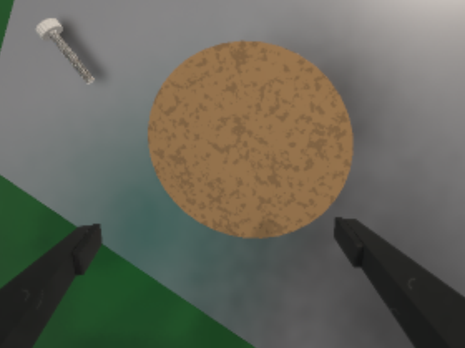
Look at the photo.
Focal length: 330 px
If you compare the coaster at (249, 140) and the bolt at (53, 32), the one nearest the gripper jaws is the coaster.
